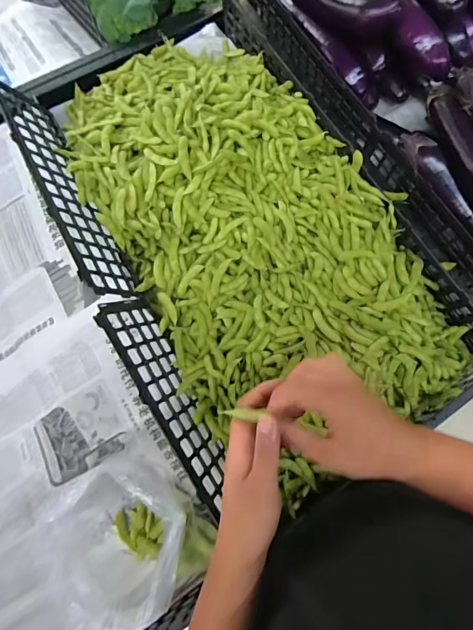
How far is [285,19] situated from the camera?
1.931ft

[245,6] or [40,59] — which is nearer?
[245,6]

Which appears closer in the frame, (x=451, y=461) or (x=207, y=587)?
(x=451, y=461)

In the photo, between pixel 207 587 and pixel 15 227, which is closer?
pixel 207 587

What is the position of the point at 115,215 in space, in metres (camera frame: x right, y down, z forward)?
(-0.169, -0.150, 0.570)

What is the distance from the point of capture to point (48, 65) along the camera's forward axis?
2.475 ft

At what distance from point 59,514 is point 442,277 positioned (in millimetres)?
554

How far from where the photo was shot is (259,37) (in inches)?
22.75

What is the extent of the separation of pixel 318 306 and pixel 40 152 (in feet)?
1.473

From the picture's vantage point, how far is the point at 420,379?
51.2 cm

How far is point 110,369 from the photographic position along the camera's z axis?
57.3 cm

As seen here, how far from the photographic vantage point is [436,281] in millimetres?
516

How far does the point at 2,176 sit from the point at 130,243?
0.849ft

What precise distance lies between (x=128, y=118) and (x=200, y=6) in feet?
1.004

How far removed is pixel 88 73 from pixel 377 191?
55.1 centimetres

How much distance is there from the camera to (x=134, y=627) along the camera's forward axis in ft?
1.360

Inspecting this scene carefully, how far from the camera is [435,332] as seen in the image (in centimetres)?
53.5

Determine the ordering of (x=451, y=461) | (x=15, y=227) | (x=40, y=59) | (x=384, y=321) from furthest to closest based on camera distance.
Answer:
(x=40, y=59) → (x=15, y=227) → (x=384, y=321) → (x=451, y=461)

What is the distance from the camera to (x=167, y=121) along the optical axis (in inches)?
21.34

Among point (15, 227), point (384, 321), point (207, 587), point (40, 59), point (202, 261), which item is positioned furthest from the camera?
point (40, 59)

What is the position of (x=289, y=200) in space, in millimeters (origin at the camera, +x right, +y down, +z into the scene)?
(86, -181, 563)

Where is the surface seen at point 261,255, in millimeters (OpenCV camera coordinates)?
(41, -90, 543)

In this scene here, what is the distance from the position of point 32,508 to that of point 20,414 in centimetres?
12.7
